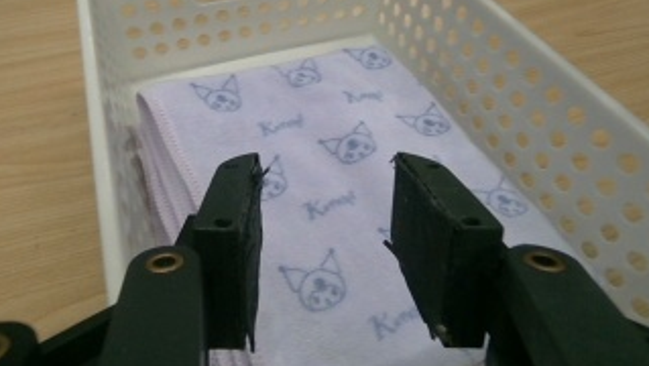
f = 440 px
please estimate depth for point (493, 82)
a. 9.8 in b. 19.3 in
a
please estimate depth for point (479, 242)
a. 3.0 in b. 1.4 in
a
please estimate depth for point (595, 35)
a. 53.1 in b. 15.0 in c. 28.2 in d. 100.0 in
b
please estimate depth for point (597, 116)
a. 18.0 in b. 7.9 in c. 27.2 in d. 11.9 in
b
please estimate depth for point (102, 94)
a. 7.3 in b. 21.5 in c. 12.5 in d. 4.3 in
a
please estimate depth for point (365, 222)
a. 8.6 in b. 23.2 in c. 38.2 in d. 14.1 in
a
